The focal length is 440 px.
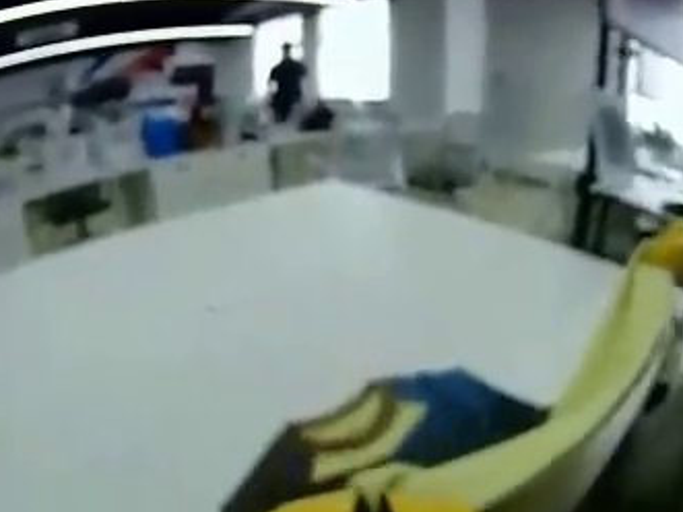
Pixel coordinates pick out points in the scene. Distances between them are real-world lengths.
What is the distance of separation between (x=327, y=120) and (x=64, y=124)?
399.1 centimetres

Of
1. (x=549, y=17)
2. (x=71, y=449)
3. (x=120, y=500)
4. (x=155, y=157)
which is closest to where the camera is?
(x=120, y=500)

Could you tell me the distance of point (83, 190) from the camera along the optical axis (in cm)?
290.9

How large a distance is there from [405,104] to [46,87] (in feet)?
15.401

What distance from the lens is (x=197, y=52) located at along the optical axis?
5515 millimetres

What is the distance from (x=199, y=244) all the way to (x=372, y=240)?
39.8 cm

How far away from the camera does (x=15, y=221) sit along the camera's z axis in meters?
1.861

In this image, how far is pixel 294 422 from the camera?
0.446 m

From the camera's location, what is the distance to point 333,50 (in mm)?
5273

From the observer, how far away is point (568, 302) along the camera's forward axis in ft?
2.256

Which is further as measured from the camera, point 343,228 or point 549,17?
point 549,17

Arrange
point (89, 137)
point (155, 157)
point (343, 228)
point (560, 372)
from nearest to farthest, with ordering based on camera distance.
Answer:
point (560, 372) → point (343, 228) → point (89, 137) → point (155, 157)

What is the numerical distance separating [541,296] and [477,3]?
4589mm

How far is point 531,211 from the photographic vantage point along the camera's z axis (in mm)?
3685

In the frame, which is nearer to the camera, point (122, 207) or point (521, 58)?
point (122, 207)

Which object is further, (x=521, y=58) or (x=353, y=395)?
(x=521, y=58)

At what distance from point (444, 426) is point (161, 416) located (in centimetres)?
32.1

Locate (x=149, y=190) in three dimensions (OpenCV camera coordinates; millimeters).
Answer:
(-1125, -404, 2399)

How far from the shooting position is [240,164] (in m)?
2.650

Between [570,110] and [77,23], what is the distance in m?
6.216

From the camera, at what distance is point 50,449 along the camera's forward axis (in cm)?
38.7

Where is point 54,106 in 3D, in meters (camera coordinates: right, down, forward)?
(-3.849, -2.126, 4.758)

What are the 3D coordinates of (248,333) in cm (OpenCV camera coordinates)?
(-13.6, 11.0, 62.5)
